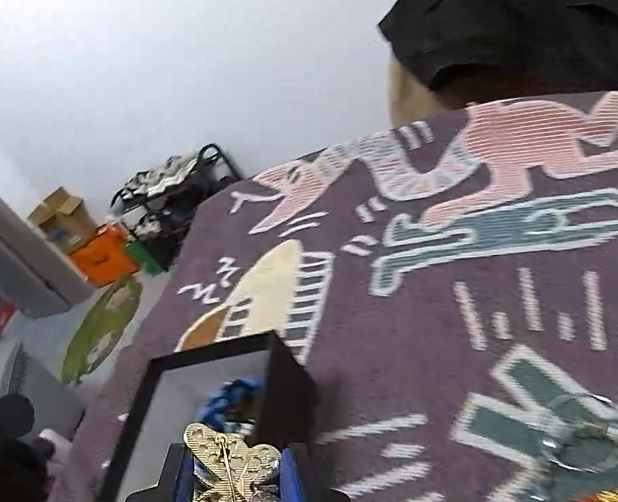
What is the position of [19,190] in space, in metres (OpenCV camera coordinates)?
(-1.777, -0.491, 2.210)

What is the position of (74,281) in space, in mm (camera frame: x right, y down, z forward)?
(-1572, 153, 2545)

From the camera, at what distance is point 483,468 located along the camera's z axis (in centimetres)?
18.0

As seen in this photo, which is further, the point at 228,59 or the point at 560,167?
the point at 228,59

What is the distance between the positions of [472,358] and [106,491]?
0.234 meters

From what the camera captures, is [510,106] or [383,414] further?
[510,106]

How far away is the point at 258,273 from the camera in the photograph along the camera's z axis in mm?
404

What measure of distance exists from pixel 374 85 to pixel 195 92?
75.9cm

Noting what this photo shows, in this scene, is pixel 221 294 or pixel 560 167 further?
pixel 221 294

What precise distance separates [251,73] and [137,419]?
165.6 cm

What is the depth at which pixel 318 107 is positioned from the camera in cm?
171.4

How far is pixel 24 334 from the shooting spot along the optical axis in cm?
275.6

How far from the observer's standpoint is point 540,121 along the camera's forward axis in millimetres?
356

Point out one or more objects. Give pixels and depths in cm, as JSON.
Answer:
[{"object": "gold butterfly brooch", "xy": [235, 499], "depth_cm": 10.8}, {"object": "box", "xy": [283, 386], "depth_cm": 22.5}]

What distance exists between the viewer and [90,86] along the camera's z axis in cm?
175.9

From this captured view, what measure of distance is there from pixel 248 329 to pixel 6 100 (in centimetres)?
235.1

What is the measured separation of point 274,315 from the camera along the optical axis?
0.345 meters

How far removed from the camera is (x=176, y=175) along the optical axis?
1817mm
